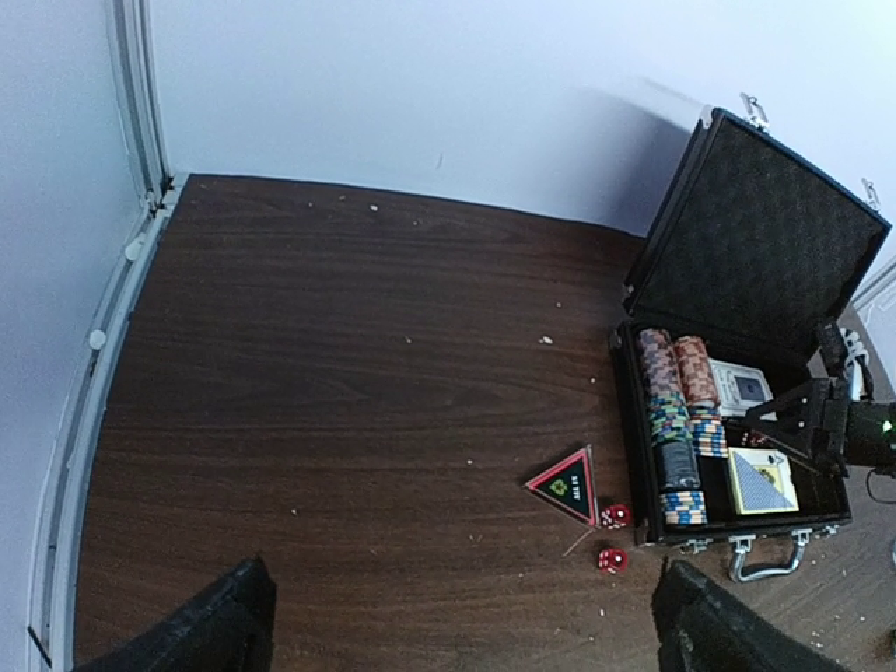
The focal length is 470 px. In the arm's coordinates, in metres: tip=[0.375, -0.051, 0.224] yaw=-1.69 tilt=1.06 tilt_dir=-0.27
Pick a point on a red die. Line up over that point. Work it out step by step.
Red die: pixel (611, 560)
Spot straight below the gripper: (376, 623)
Offset right in the picture ~ 0.166 m
Offset up in the picture ~ 0.046 m
Picture right, in the arm's axes = (cos(yaw), sin(yaw)) = (cos(-1.69), sin(-1.69)) = (-0.119, -0.993)
Picture up, in the arm's axes = (-sin(yaw), cos(yaw)) = (0.993, -0.119)
Move = offset right * picture right + offset up * picture up = 0.166 * (-0.119, -0.993) + 0.046 * (0.993, -0.119) = (0.026, -0.170) m
Goal = tip + move = (0.375, -0.051) + (0.026, -0.170) = (0.401, -0.221) m
Length of the move = sqrt(0.026**2 + (-0.170)**2) = 0.172 m
Lined up before the move (within 0.02 m)? 0.172 >= 0.02, so no
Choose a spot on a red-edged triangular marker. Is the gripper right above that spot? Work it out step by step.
Red-edged triangular marker: pixel (564, 483)
Spot straight below the gripper: (376, 623)
Offset right in the picture ~ 0.134 m
Offset up in the picture ~ 0.108 m
Picture right, in the arm's axes = (cos(yaw), sin(yaw)) = (cos(-1.69), sin(-1.69)) = (-0.119, -0.993)
Picture up, in the arm's axes = (-sin(yaw), cos(yaw)) = (0.993, -0.119)
Move = offset right * picture right + offset up * picture up = 0.134 * (-0.119, -0.993) + 0.108 * (0.993, -0.119) = (0.091, -0.146) m
Goal = tip + move = (0.375, -0.051) + (0.091, -0.146) = (0.466, -0.197) m
Length of the move = sqrt(0.091**2 + (-0.146)**2) = 0.172 m
Lined up (within 0.02 m)? 0.172 >= 0.02, so no
